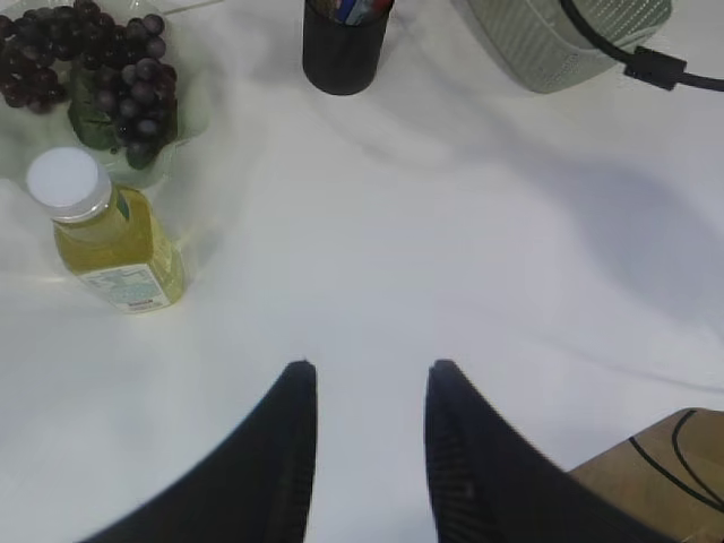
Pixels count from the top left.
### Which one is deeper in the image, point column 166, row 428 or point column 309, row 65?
point column 309, row 65

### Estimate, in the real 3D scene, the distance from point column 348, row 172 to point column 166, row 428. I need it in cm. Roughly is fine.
29

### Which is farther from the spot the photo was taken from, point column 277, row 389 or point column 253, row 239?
point column 253, row 239

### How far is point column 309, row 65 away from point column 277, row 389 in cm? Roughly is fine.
51

